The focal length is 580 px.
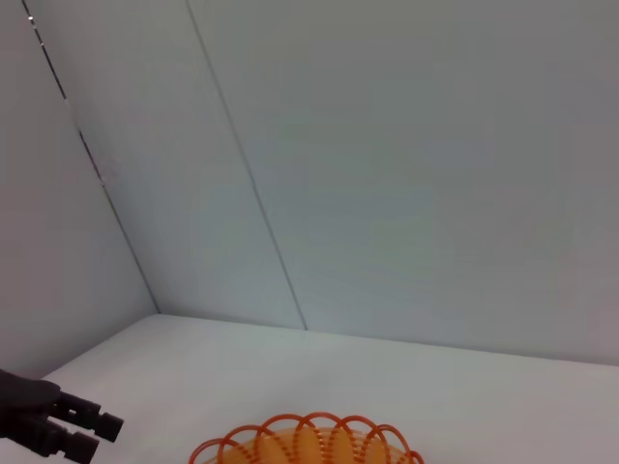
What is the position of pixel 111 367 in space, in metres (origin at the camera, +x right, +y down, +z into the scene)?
(-0.288, 0.190, 0.833)

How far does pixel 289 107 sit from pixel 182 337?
426 millimetres

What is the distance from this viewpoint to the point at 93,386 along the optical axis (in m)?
0.79

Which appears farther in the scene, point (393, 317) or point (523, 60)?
point (393, 317)

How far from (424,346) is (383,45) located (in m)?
0.30

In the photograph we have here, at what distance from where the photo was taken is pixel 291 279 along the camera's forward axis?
70.1 centimetres

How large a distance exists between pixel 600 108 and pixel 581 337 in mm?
189

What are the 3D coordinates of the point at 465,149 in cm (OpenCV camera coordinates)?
(11.9, -6.7, 46.8)

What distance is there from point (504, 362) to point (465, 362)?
0.04 meters

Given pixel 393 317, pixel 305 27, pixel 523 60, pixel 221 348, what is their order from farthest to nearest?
pixel 221 348, pixel 393 317, pixel 305 27, pixel 523 60

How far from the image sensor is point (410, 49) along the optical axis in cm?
46.2

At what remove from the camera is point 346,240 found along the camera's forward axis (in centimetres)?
60.7

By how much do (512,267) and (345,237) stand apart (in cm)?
17.8

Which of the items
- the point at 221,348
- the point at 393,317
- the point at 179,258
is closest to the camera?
the point at 393,317

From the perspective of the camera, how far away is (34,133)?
2.933 ft

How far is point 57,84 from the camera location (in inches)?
35.78

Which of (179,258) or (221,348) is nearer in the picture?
(221,348)

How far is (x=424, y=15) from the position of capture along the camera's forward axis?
0.44m

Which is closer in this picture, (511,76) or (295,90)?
(511,76)

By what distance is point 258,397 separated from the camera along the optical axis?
23.86 inches

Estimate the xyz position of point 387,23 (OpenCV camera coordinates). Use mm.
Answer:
(56, -166, 466)

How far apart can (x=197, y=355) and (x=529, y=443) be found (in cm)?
46.6

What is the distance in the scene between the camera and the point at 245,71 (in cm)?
59.7
